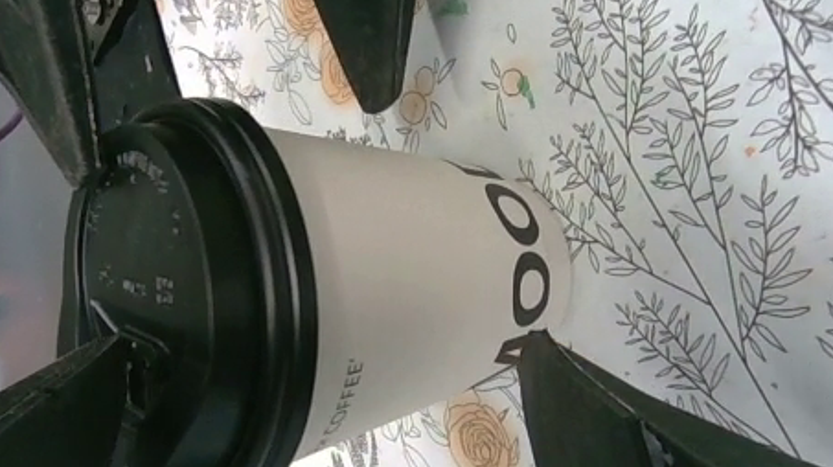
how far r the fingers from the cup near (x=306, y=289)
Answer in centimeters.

2.5

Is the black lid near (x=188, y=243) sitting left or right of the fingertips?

left

